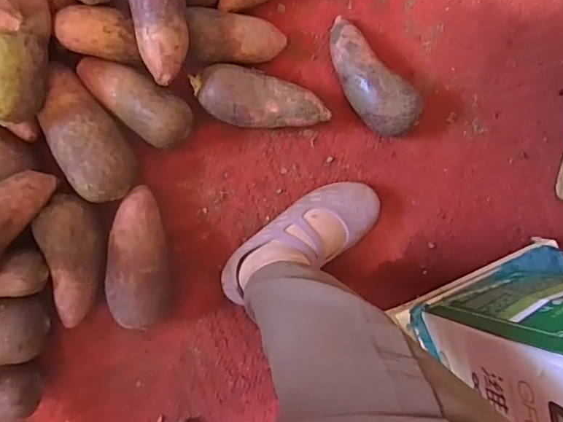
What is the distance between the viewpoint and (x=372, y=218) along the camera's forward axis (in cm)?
66.7

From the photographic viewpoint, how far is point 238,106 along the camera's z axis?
627 mm

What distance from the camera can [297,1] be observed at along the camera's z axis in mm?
695

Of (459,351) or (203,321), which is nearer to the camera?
(459,351)

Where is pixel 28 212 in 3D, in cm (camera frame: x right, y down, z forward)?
(-28.7, 0.1, 55.3)

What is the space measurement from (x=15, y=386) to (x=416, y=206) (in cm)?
56.3

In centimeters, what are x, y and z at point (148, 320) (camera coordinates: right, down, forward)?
(-16.4, 13.4, 61.1)

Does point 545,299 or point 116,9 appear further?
point 116,9

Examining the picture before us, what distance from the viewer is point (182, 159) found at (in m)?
0.664

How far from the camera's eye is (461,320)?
0.527 metres

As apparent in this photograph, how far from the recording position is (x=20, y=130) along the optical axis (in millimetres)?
596

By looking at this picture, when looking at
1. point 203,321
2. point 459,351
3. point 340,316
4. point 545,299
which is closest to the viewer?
point 340,316

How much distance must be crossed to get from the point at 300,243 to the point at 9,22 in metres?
0.403

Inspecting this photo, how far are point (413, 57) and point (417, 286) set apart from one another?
339 millimetres

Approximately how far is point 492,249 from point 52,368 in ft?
2.056

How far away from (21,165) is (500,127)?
2.177 feet

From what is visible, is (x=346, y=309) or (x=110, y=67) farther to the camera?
(x=110, y=67)

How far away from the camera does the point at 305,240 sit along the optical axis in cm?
61.4

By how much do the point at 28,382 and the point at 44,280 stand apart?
0.118m

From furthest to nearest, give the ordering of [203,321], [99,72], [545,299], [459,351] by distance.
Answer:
[203,321] > [99,72] > [459,351] > [545,299]

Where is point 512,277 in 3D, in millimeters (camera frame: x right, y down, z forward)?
(280, 80, 605)

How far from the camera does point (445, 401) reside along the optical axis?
297 millimetres

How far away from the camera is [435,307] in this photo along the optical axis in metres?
0.601
